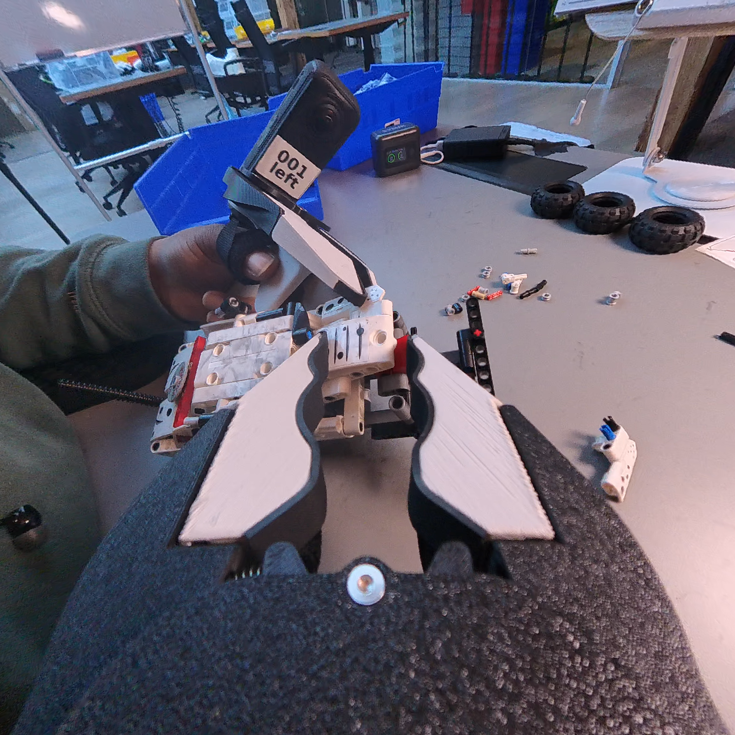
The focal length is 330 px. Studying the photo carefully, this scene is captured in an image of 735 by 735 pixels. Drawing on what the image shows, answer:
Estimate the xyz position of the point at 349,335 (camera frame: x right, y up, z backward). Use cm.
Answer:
(-0.8, 1.5, -15.3)

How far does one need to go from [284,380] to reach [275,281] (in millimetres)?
105

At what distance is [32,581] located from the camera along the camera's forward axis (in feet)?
0.54

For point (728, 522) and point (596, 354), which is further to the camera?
point (596, 354)

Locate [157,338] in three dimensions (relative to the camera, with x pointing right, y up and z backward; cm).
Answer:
(-20.6, 2.9, -32.8)

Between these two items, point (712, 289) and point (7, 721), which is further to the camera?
point (712, 289)

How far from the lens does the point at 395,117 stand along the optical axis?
0.63 metres

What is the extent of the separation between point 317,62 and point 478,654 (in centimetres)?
28.9

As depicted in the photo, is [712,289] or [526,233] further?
[526,233]

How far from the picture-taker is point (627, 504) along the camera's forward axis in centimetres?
18.2

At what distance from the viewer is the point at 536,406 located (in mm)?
232

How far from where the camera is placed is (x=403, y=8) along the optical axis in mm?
4562

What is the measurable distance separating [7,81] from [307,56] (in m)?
2.42

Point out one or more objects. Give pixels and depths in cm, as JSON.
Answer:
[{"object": "grey bench", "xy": [552, 361], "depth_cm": 25.6}]

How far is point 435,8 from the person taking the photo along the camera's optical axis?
4246mm

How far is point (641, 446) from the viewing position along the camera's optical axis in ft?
0.66

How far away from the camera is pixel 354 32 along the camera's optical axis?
2641 mm

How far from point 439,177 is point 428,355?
1.696ft
